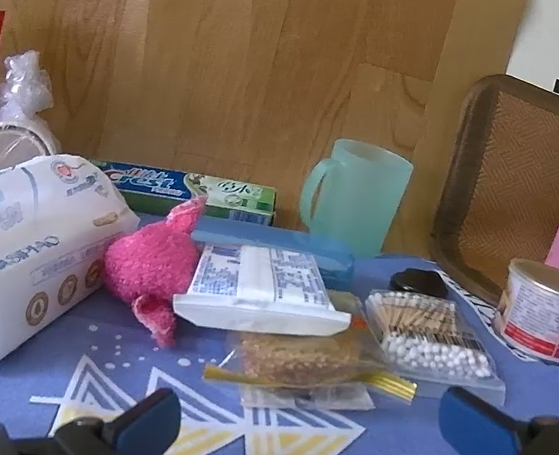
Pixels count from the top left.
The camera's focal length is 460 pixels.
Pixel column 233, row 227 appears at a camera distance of 351 mm.
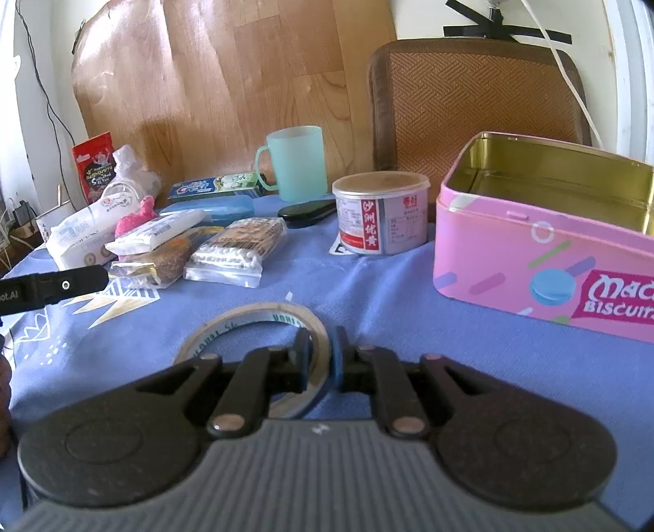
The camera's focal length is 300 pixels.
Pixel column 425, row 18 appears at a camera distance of 329 mm.
